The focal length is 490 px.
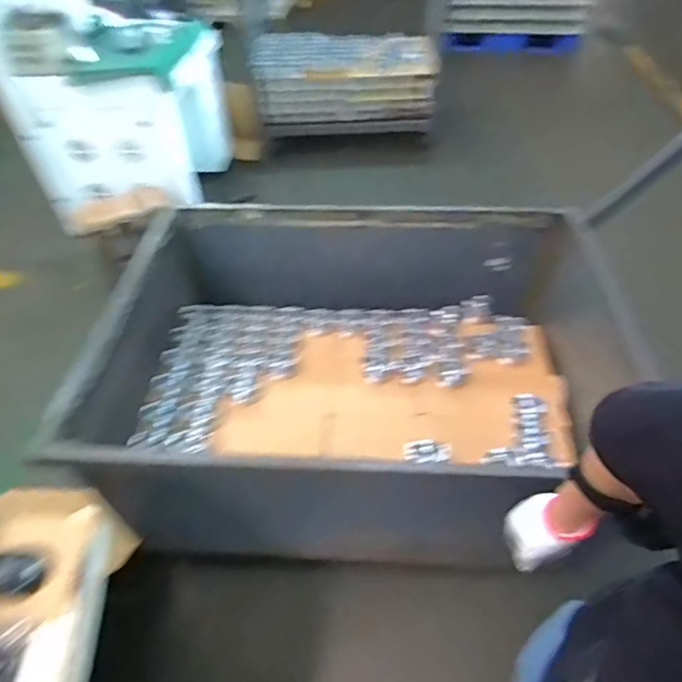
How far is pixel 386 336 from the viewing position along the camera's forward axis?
136.1 centimetres

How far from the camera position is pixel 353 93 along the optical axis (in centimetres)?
263.9

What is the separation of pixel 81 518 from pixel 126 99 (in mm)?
1796

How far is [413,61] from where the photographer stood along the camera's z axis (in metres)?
2.568

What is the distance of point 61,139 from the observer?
2020 mm

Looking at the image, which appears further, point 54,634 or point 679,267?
point 679,267

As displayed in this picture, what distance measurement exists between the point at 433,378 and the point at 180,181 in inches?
62.02

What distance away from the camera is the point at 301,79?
2.579 m

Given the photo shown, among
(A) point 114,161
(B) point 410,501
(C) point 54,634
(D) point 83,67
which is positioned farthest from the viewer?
(A) point 114,161

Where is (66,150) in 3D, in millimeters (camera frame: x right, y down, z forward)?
(-1160, -804, 2047)

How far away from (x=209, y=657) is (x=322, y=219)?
48.33 inches

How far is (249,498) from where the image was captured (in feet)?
3.262

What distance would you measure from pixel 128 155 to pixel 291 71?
1.077 metres

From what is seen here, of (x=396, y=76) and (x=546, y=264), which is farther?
(x=396, y=76)

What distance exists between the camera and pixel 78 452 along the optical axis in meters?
0.774

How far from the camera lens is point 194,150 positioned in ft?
7.483

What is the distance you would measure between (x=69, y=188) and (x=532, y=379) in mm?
2059

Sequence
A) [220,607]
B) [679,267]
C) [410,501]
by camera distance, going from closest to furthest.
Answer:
[410,501] → [220,607] → [679,267]

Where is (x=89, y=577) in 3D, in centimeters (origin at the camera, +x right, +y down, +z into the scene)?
(-34.8, 32.6, 67.0)

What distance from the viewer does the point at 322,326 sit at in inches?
54.32

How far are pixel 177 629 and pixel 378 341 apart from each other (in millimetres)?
962

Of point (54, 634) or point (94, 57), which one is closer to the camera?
point (54, 634)

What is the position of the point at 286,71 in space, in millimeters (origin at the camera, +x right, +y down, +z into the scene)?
(-291, -1433, 2582)
